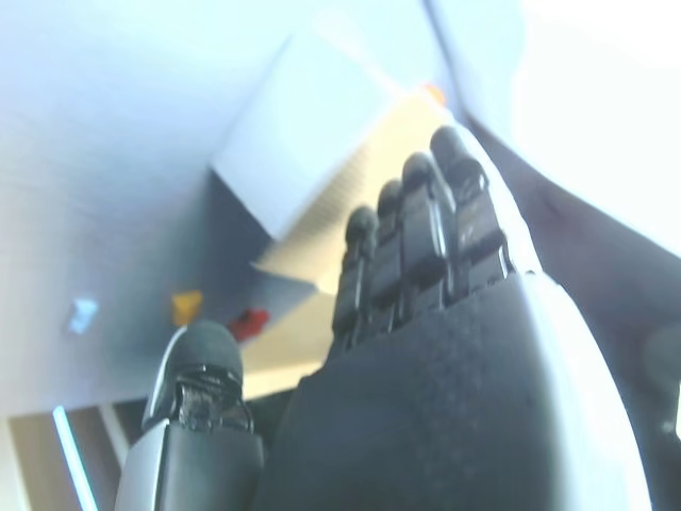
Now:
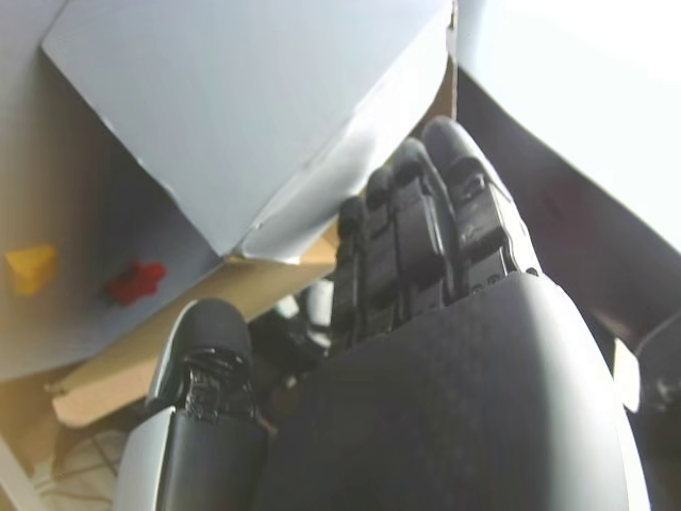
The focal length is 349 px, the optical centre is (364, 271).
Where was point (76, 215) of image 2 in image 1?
[216, 271]
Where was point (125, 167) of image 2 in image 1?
[250, 238]
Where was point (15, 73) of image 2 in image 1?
[197, 183]
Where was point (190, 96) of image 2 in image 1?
[297, 191]
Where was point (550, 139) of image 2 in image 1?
[592, 195]
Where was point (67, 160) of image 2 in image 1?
[217, 233]
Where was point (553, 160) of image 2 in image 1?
[600, 213]
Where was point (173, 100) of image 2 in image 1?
[287, 194]
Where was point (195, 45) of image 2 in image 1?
[300, 162]
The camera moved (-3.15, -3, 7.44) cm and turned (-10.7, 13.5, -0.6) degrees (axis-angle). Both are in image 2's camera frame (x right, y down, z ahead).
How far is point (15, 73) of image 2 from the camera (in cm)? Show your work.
In image 1: (197, 183)
Lens distortion: too large to triangulate
Estimated depth: about 18.4 cm
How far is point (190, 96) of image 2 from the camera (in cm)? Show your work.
In image 1: (297, 191)
Lens distortion: small
Without the rotation = (297, 191) rotated by (10.7, -13.5, 0.6) degrees = (199, 107)
Disparity in y = 107 - 96 = 11 px
Pixels from centre = 107 - 271 = -164 px
Depth = (focal length * move down - pixels from centre * move ahead) / disparity = (349 * (-3) - (-164) * 7.44) / 11 = (-1047 - (-1220.16)) / 11 = 173.16 / 11 = 15.7 cm
